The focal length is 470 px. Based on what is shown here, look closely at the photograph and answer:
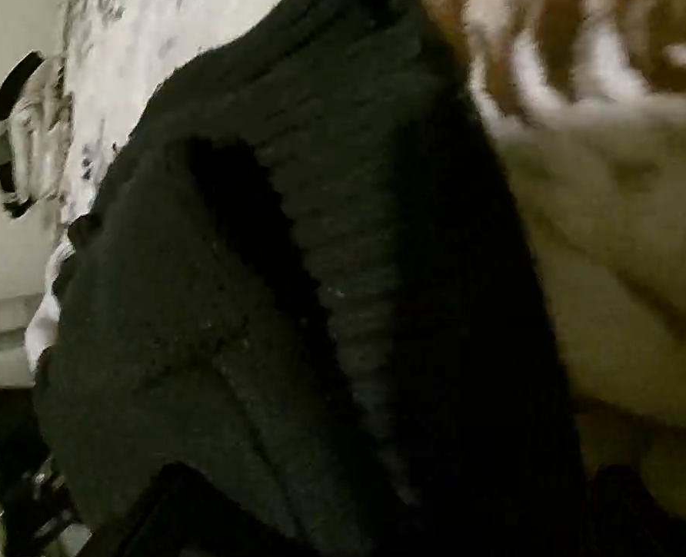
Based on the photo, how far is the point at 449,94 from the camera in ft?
0.30

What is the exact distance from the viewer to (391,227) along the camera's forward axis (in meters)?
0.10

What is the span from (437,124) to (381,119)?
12 millimetres

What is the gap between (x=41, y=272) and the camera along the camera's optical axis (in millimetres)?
1143

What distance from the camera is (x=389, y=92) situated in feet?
0.31

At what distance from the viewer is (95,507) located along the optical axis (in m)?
0.16

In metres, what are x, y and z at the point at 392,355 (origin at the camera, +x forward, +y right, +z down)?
(0.098, 0.010, 0.016)

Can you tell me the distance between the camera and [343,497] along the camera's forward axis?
3.93 inches

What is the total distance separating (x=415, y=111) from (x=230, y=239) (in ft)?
0.17

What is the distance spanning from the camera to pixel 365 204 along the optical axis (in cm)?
9.9

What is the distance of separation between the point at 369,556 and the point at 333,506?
0.02m

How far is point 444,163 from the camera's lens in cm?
9.2

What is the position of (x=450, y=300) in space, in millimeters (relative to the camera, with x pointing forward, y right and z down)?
(93, 21, 4)

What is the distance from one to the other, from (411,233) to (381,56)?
42mm

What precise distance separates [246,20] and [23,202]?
3.255ft

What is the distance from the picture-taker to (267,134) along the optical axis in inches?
4.40

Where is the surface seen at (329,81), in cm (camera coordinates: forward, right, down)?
(10.4, -0.4, -4.6)
